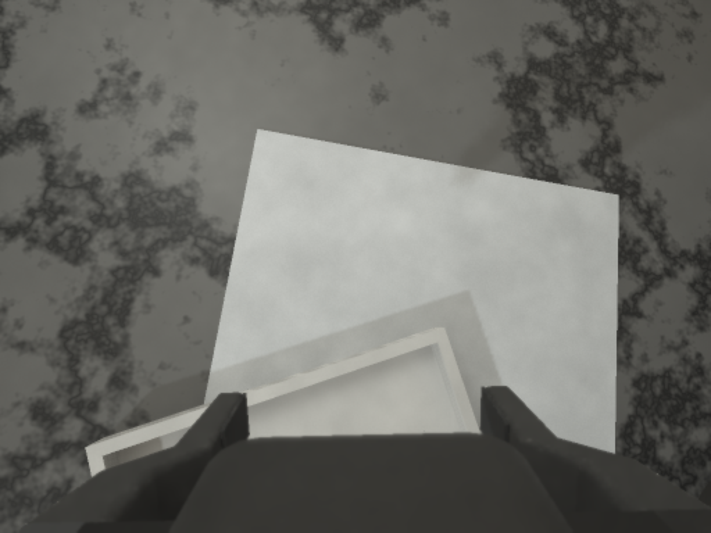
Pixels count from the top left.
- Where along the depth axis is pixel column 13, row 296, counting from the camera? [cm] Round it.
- ~20 centimetres
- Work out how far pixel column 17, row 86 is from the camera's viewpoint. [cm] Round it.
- ~22 centimetres
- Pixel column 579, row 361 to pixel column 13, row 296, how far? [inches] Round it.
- ~12 inches
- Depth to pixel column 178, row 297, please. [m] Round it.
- ~0.21 metres
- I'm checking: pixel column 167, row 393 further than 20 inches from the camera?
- nope
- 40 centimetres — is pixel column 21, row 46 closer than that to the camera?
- yep
